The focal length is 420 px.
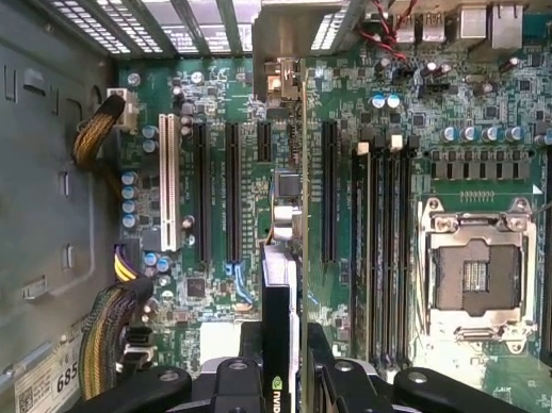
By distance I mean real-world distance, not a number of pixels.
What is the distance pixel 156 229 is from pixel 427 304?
0.183 m

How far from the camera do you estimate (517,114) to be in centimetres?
27.3

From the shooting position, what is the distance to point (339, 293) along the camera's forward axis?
27.9 centimetres

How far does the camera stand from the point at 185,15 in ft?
0.663

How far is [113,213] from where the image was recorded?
268 mm

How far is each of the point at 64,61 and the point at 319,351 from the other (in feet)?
0.618

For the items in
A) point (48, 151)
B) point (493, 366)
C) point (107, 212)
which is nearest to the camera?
point (48, 151)

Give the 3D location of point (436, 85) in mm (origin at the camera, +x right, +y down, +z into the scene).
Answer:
(97, -74, 261)

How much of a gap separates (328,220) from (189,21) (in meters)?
0.143

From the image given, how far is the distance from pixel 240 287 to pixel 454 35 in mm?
201

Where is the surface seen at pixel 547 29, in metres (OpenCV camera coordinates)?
(0.166, -0.109, 0.266)

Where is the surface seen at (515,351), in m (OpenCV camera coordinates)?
(0.157, 0.095, 0.283)

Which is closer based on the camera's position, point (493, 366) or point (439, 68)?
point (439, 68)

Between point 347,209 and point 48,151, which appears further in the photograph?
point 347,209

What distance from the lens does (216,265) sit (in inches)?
10.86

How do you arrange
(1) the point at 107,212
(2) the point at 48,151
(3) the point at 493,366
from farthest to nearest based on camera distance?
(3) the point at 493,366
(1) the point at 107,212
(2) the point at 48,151

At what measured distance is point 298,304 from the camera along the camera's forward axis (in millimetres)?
148

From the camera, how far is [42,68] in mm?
189

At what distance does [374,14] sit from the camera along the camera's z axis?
243 mm

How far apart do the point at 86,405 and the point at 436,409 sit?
7.9cm

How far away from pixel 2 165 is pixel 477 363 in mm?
296

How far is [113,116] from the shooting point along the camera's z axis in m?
0.208
